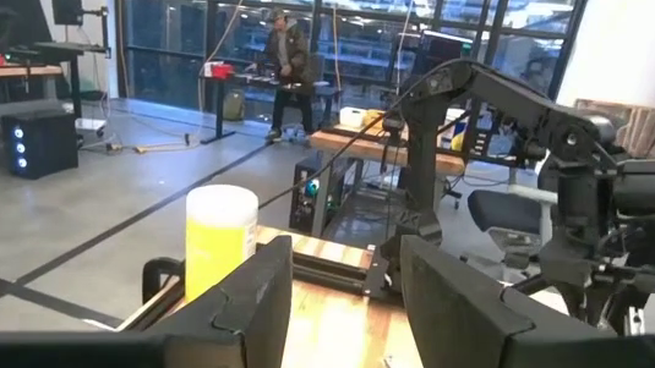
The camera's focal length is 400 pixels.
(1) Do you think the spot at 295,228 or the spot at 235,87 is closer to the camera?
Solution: It looks like the spot at 295,228 is nearer.
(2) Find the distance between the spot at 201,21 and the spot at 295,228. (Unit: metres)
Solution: Approximately 2.97 meters.
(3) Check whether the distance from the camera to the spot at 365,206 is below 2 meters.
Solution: No.
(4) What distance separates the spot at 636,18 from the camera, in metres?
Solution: Looks like 3.17 meters.
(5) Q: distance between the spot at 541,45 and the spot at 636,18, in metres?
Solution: About 0.66 meters, straight-line.
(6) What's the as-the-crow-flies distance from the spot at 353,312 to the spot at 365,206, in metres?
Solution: I'd say 2.24 meters.
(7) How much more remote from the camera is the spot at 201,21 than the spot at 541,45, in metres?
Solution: Something like 0.85 meters.
